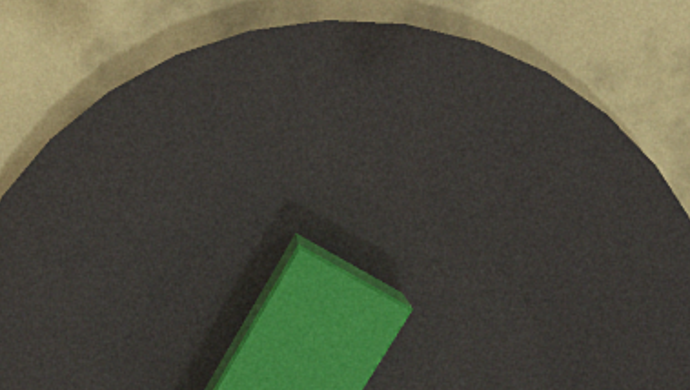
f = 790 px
Would the surface at <443, 203> be more than 4.1 in from the camera in this shot?
Yes
I want to know how far the block seen at <284, 383> is from the camera. (in inches)
8.5 in
Measure the block seen at <284, 383> to the surface at <565, 210>, straight line. (in inches)
3.7 in
Give me the direct distance from the surface at <583, 261> to the surface at <39, 112>. (in inches)
6.4 in
How far does the camera sit from the surface at <583, 261> in inches?
9.2 in
Give the depth of the surface at <565, 210> relative to the camera. (in inches)
9.1 in
How far does the surface at <456, 86> lie from the point of view of this shot in inches?
8.7 in
